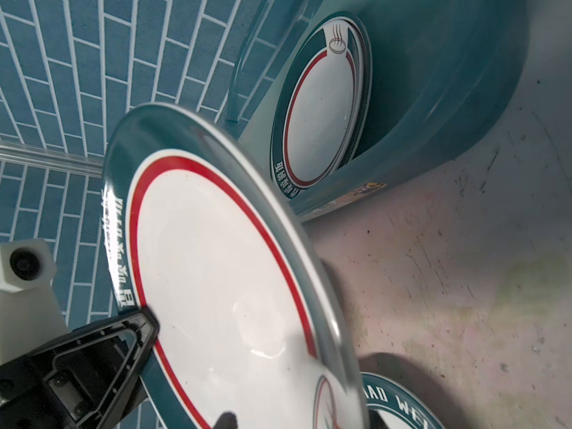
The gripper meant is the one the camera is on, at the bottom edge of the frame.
offset from gripper axis to the white plate @ column 227, row 269 = 27 millimeters to the left / 20 millimeters up
end effector line-up move for the matching plate @ column 323, row 100 = 35 millimeters to the right / 65 millimeters up
